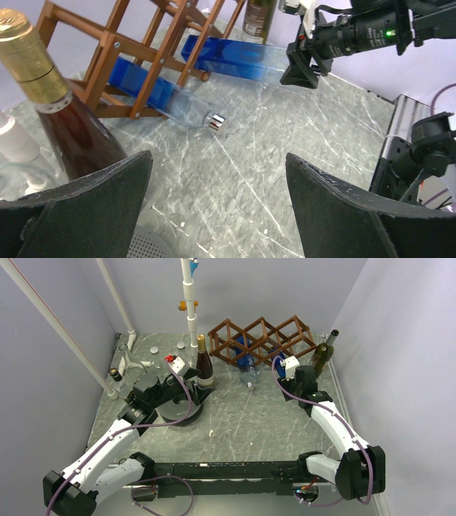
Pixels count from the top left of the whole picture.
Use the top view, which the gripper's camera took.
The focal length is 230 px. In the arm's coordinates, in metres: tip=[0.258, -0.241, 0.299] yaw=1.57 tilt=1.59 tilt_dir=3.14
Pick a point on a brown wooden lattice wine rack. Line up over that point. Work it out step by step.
Brown wooden lattice wine rack: at (109, 39)
Spot straight below the gripper: (205, 255)
Error right in the picture: about -0.142 m
Error up in the picture: about 0.193 m
Picture right, in the arm's axes = (cos(yaw), sin(yaw)) = (cos(1.57), sin(1.57)) = (0.001, 1.000)
Picture up, in the arm's axes = (-sin(yaw), cos(yaw)) = (-1.000, 0.001)
Move = error right * picture right + error up * picture up = -0.142 * (0.001, 1.000) + 0.193 * (-1.000, 0.001) = (-0.193, -0.142) m
Goal = tip + move = (0.258, -0.241) + (-0.193, -0.142) = (0.065, -0.383) m
Distance to move = sqrt((-0.193)^2 + (-0.142)^2) = 0.240 m
Lined up already (within 0.02 m)? 0.240 >= 0.02, so no
